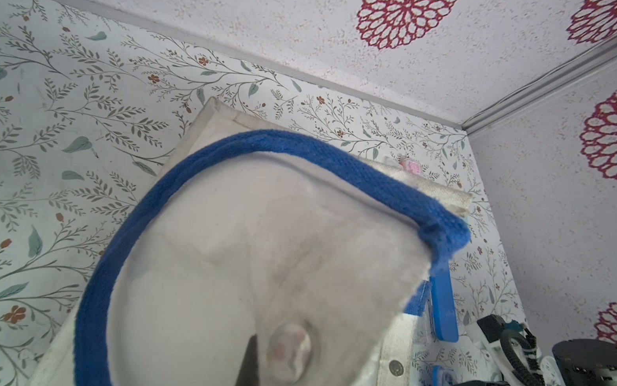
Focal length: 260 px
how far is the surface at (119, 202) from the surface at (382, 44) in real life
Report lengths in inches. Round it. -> 21in
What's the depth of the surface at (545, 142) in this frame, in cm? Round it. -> 74cm
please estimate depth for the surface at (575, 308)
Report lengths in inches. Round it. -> 26in
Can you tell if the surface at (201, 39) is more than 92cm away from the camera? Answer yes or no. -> no
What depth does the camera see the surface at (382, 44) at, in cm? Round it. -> 56cm
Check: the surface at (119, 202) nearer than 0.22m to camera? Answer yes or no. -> no
